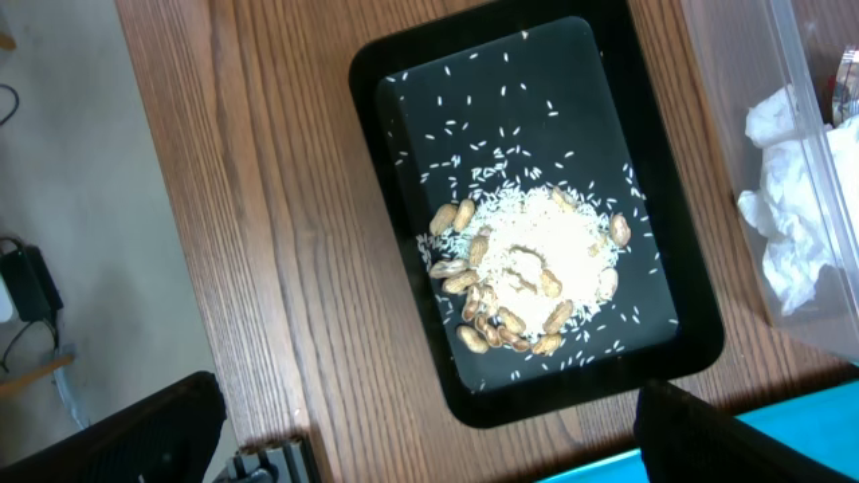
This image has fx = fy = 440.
how far is the black tray at x=580, y=31 in front of gripper along the direction its pointing
Measure in centimeters. Round it. It's 28 centimeters.
To point my fingers straight at the black tray at x=580, y=31, up or down in my image? Direction: up.
Should the TCP slide left or right to align with the black tray at x=580, y=31? Right, no doubt.
